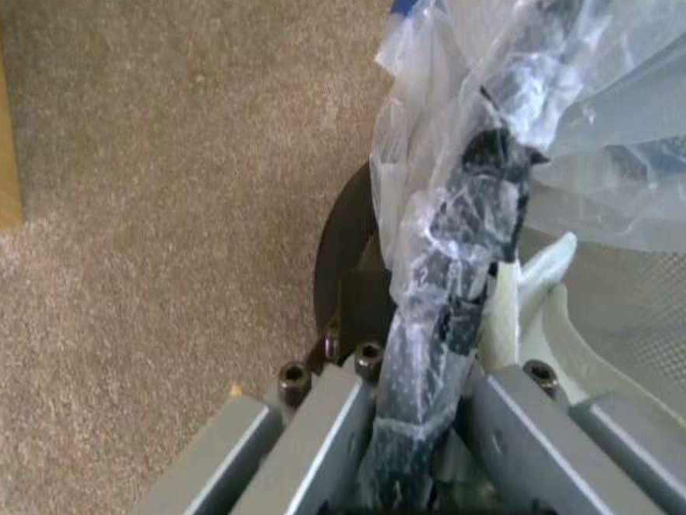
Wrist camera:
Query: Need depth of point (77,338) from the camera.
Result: Seen from the camera, point (77,338) lies at a depth of 11.6 in.
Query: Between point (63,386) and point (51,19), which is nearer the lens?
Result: Between point (51,19) and point (63,386), the one closer to the camera is point (63,386).
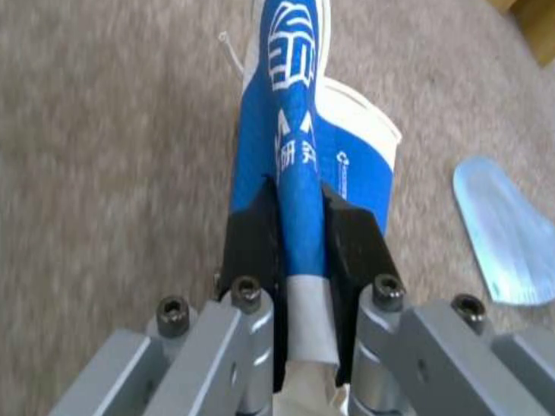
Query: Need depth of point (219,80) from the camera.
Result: Seen from the camera, point (219,80) lies at a depth of 8.0 in.
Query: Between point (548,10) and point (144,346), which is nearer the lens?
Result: Between point (144,346) and point (548,10), the one closer to the camera is point (144,346).
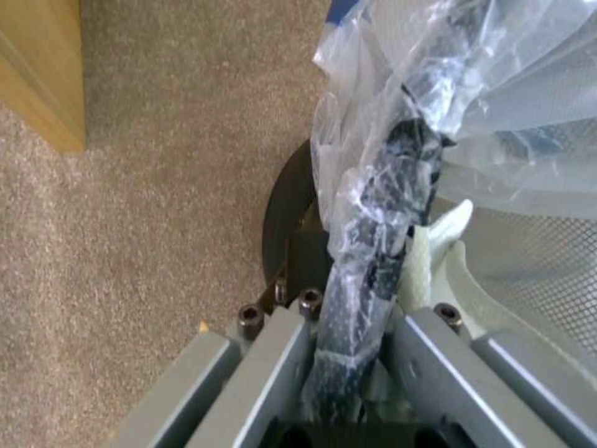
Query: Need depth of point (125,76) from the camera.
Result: Seen from the camera, point (125,76) lies at a depth of 12.8 in.
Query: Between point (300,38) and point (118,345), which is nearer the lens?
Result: Between point (118,345) and point (300,38), the one closer to the camera is point (118,345).
